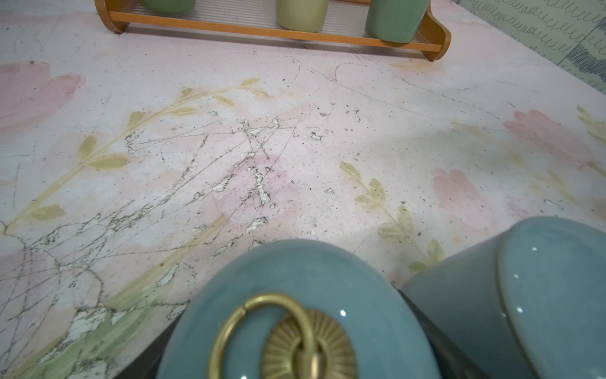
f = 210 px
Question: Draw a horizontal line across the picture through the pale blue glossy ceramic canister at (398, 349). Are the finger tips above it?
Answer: Yes.

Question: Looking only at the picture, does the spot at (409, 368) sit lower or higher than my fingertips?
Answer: The spot at (409, 368) is lower in the picture.

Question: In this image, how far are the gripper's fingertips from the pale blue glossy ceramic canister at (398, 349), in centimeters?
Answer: Something like 4.5 centimeters.

